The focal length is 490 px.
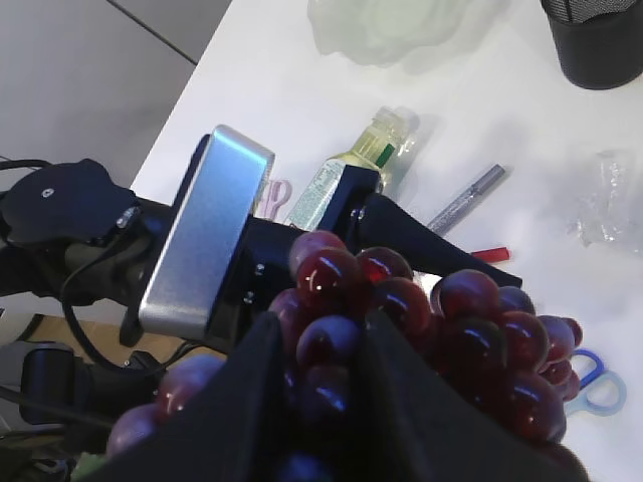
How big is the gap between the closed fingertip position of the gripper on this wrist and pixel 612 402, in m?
0.371

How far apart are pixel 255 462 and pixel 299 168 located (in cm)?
58.4

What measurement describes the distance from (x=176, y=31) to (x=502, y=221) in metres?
0.894

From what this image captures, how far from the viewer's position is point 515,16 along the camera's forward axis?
1.781ft

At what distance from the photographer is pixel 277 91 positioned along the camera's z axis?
719 mm

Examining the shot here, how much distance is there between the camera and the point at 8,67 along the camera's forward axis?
92.6 cm

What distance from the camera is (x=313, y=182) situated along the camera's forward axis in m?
0.543

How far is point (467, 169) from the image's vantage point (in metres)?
0.519

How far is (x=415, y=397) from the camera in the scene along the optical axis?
0.080m

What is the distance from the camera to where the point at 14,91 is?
37.51 inches

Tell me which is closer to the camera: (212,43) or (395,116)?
(395,116)

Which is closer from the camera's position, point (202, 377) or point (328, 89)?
point (202, 377)

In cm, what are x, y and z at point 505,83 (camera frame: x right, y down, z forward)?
(19.3, -14.6, 52.5)

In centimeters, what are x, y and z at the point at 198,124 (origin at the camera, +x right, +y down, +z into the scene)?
(-20.3, -15.8, 80.1)

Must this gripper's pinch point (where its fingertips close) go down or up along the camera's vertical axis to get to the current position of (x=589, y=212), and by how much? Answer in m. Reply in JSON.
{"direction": "up", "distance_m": 0.034}

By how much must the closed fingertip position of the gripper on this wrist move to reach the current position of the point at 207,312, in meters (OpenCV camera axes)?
(-0.048, 0.013, 0.086)

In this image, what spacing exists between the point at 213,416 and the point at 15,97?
3.575 feet

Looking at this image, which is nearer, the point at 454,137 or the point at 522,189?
the point at 522,189

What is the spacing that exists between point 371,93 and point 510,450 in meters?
0.589

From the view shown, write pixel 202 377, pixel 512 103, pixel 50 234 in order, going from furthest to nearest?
pixel 512 103 → pixel 50 234 → pixel 202 377

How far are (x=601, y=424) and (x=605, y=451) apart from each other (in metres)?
0.020

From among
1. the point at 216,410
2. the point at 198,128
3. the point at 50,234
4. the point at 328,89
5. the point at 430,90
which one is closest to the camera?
the point at 216,410

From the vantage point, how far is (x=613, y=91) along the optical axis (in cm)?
46.4

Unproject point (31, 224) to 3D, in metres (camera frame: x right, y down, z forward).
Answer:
(-0.150, 0.001, 0.256)

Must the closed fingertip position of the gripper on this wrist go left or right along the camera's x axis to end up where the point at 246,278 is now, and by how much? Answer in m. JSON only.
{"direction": "left", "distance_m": 0.035}

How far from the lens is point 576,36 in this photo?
41.6 centimetres

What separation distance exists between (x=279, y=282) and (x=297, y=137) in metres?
0.463
